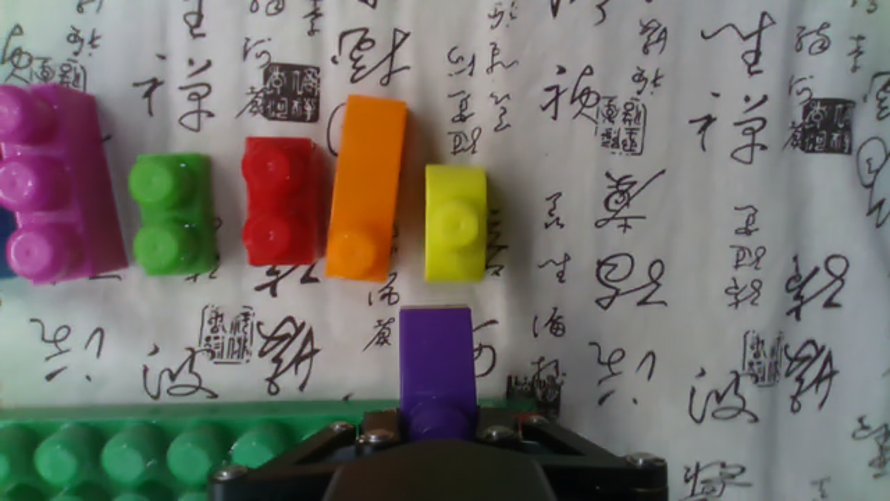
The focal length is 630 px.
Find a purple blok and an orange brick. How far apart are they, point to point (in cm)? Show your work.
Purple blok: pixel (66, 241), depth ≈ 28.9 cm
Orange brick: pixel (369, 160), depth ≈ 30.9 cm
Difference in the image plane ≈ 14.2 cm
Depth difference = 30.9 − 28.9 = 2.0 cm
Total distance = √(difference in the image plane² + depth difference²) = √(14.2² + 2.0²) = 14.3 cm
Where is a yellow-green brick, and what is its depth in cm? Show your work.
Location: (455, 181)
Edge pixels: (456, 166), (456, 280)
Size in the image = 280 − 166 = 114 px
Real size ≈ 5.8 cm
Depth = focal length × real size ÷ size in the image = 630 × 5.8 ÷ 114 = 32.1 cm
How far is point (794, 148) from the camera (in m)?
0.353
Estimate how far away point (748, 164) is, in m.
0.352
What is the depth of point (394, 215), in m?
0.310
